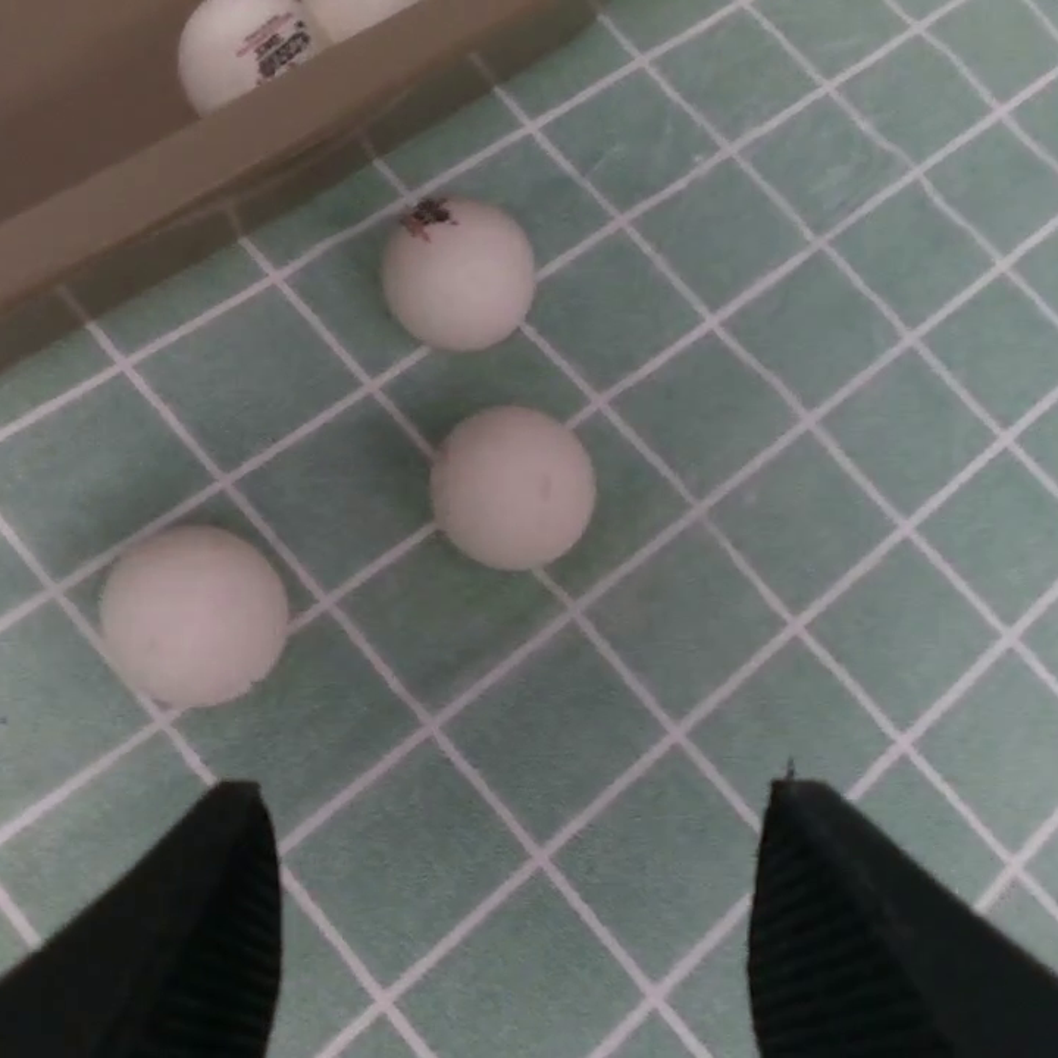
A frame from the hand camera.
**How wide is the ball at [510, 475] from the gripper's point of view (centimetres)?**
3.8 centimetres wide.

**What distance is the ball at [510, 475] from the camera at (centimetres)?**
That's 29.8 centimetres.

